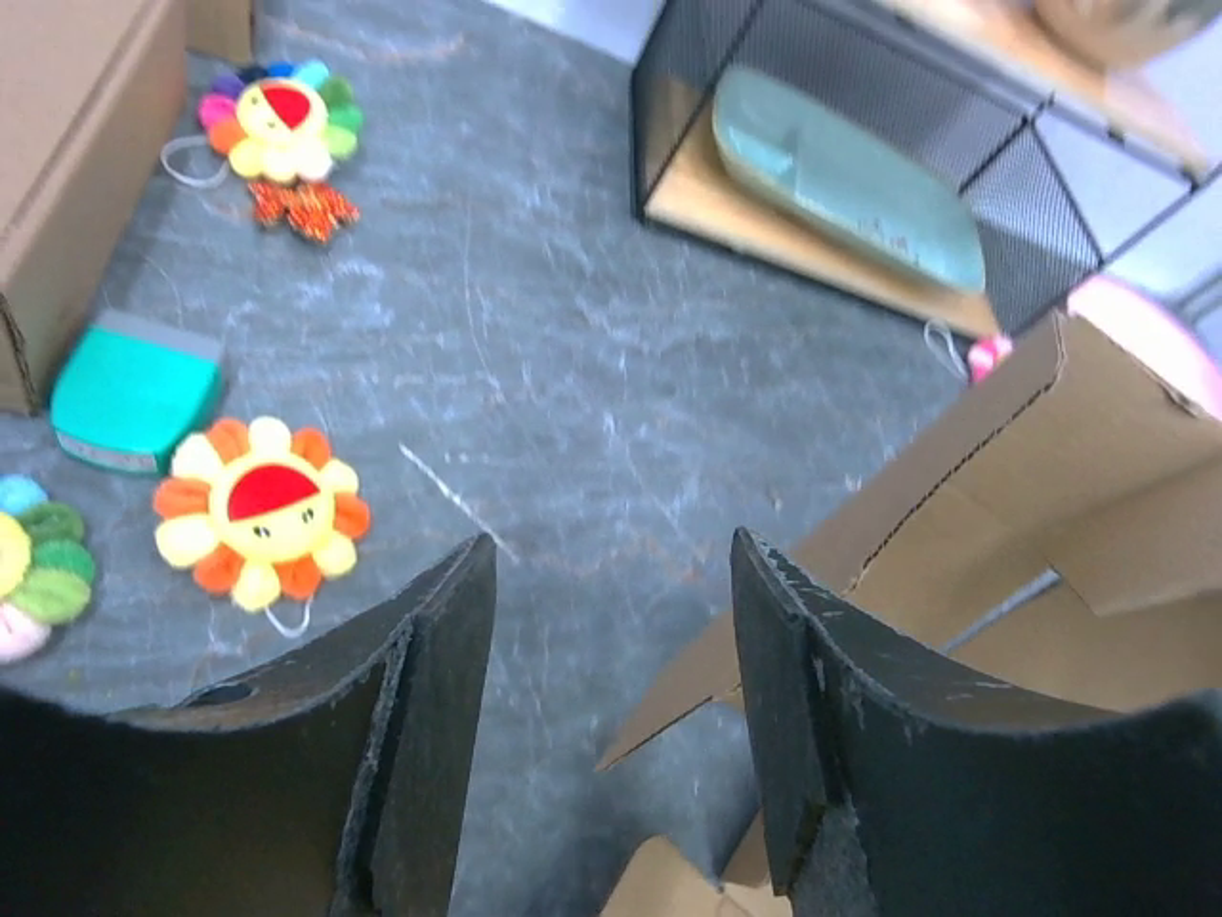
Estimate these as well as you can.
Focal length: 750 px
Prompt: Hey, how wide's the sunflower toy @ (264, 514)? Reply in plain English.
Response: Around 0.066 metres, I'd say.

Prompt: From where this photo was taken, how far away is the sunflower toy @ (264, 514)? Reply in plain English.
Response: Roughly 0.248 metres from the viewpoint.

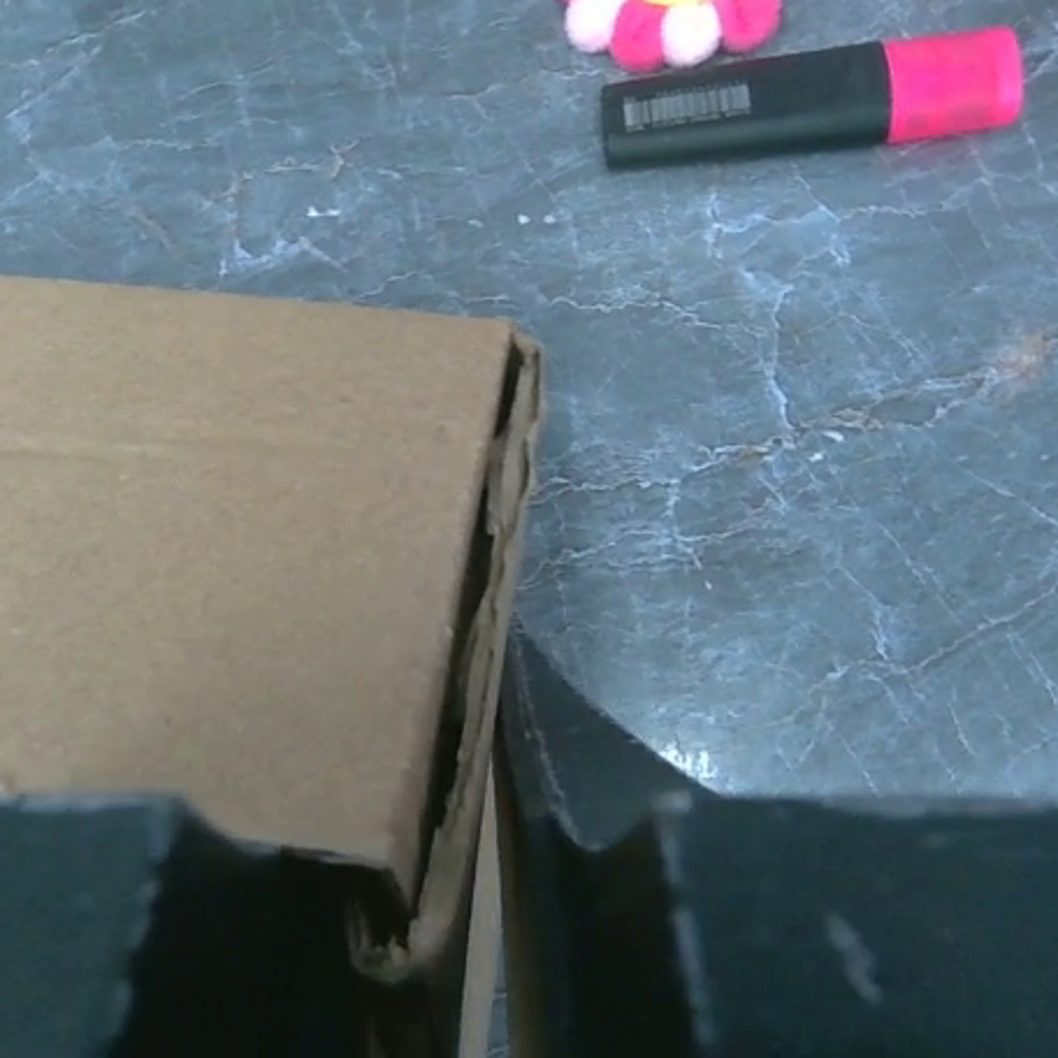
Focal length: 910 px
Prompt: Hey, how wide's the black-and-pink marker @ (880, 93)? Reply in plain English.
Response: Around 0.024 metres, I'd say.

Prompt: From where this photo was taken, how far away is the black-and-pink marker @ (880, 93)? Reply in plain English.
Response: Roughly 0.230 metres from the viewpoint.

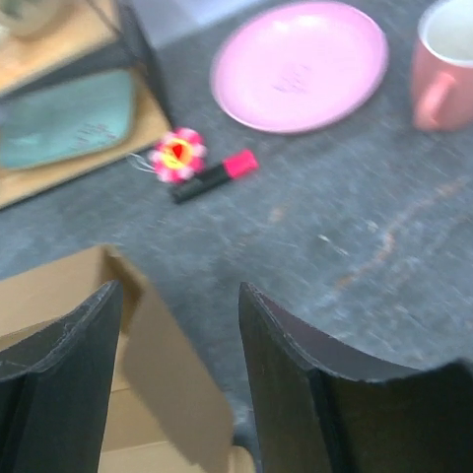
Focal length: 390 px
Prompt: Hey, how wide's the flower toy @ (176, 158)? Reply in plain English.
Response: Around 0.070 metres, I'd say.

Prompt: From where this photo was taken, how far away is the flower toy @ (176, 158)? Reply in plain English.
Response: Roughly 0.471 metres from the viewpoint.

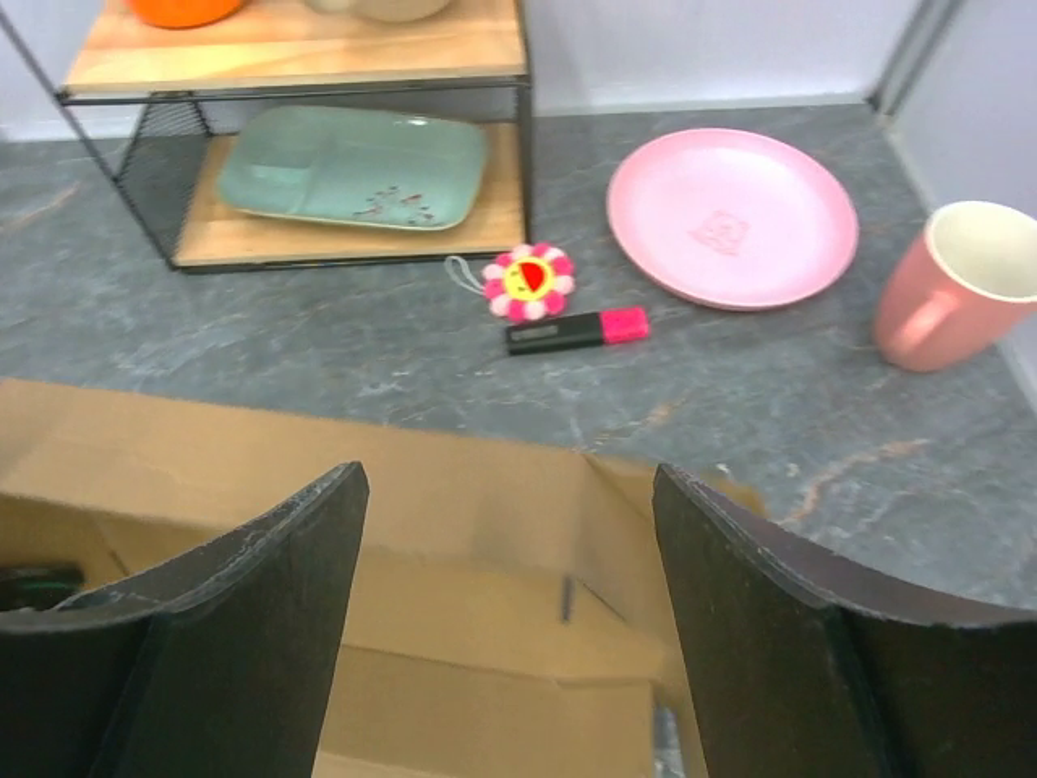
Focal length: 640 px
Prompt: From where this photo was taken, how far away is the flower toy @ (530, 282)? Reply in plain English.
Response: Roughly 0.490 metres from the viewpoint.

